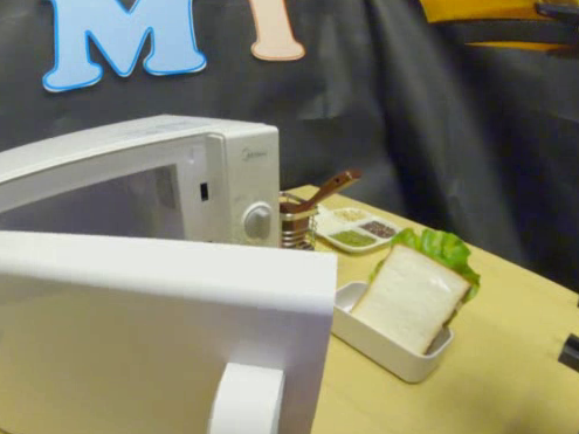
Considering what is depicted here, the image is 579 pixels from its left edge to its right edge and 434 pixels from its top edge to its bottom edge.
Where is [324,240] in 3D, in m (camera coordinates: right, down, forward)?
(0.071, 0.052, 0.755)

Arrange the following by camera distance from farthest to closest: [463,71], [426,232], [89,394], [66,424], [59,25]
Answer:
1. [463,71]
2. [59,25]
3. [426,232]
4. [66,424]
5. [89,394]

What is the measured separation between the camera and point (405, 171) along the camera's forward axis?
3.957 ft

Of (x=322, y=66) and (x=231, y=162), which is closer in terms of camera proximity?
(x=231, y=162)

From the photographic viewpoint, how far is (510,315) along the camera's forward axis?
1.716 ft

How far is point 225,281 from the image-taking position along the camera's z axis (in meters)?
0.114

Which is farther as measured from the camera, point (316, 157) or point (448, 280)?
point (316, 157)

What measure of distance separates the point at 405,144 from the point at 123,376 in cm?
118.0

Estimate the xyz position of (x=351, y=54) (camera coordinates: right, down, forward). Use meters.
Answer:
(0.209, -0.596, 1.086)

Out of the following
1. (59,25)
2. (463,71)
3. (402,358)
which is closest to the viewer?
(402,358)

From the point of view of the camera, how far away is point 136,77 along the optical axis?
0.717 m

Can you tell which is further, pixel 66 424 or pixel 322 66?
pixel 322 66

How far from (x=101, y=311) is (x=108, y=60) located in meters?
0.750

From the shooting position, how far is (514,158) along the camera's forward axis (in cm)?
96.1

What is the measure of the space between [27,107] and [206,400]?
28.69 inches

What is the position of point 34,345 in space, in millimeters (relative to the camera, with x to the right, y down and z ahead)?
(-121, 65, 137)

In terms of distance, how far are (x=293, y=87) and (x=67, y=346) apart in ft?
3.286

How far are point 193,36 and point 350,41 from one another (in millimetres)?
531

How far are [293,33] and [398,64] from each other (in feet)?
1.114

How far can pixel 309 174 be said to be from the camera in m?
1.083

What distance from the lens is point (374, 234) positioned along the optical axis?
0.756 m

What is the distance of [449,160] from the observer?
3.559ft

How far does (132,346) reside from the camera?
0.125m
